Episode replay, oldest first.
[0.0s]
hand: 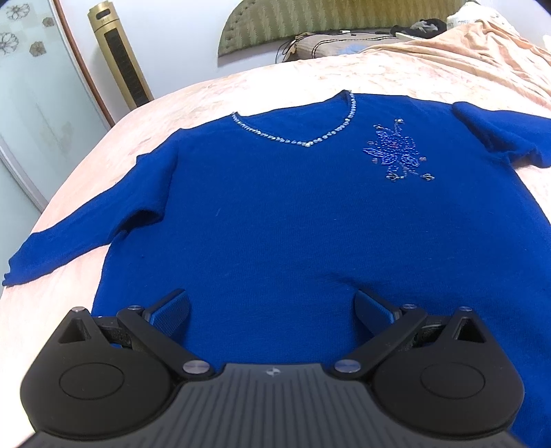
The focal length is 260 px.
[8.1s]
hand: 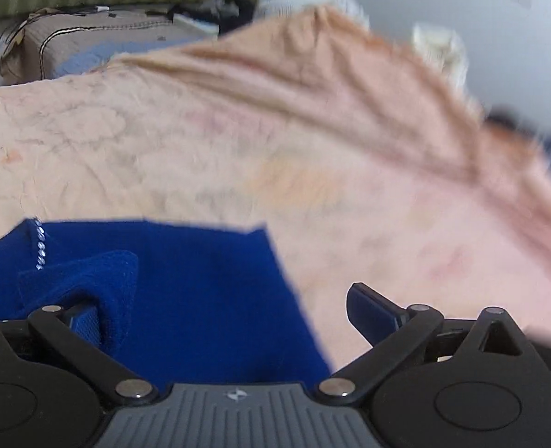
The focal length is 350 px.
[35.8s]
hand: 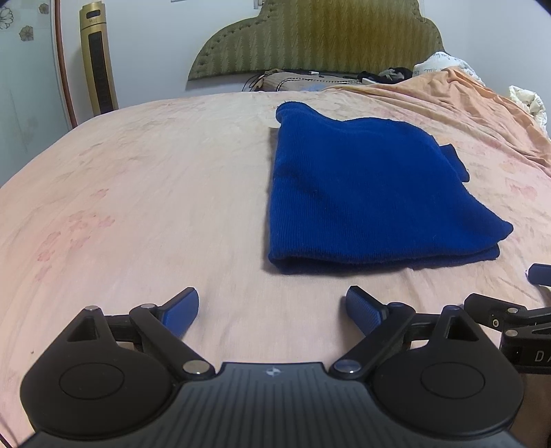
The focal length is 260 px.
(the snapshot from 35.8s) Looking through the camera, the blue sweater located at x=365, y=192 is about 19.6 cm away.
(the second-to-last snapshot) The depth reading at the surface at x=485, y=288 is 34.0 cm.
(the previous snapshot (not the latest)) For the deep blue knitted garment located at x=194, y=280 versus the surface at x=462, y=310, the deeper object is the surface at x=462, y=310.
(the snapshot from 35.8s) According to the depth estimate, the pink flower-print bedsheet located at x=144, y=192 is 24.9 cm from the camera.
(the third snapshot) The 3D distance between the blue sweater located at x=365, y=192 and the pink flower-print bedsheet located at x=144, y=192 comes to 21.9 cm.
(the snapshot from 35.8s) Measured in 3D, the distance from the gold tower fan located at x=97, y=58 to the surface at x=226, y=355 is 133.7 cm.
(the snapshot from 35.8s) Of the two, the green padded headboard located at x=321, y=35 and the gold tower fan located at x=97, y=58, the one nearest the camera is the gold tower fan.
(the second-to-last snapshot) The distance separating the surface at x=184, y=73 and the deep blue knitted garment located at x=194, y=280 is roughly 40.5 cm.
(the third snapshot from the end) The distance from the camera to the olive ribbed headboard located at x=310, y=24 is 108.3 cm.
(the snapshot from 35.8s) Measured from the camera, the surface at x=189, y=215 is 21.9 cm away.
